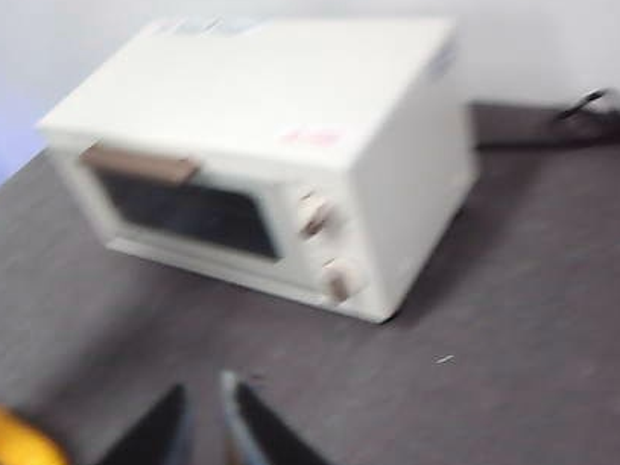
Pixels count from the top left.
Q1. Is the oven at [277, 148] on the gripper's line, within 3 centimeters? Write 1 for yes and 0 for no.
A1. 0

